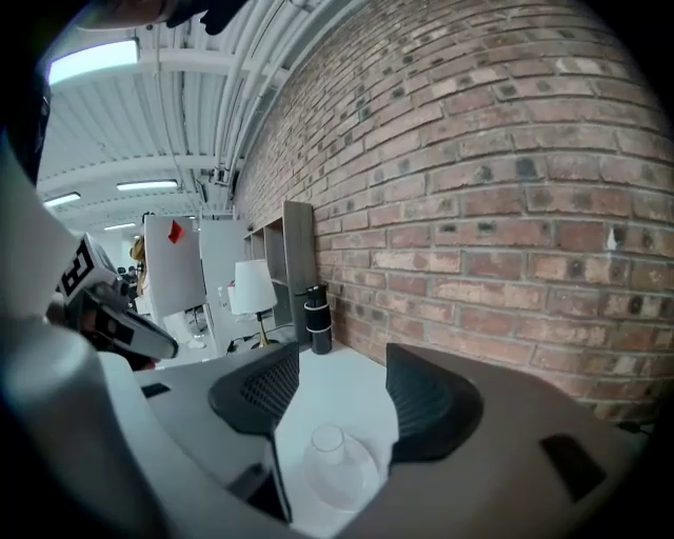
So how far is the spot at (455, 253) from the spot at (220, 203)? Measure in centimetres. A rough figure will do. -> 462
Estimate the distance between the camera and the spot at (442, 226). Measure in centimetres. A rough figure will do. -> 30
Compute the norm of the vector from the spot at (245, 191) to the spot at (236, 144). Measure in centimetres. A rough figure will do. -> 62
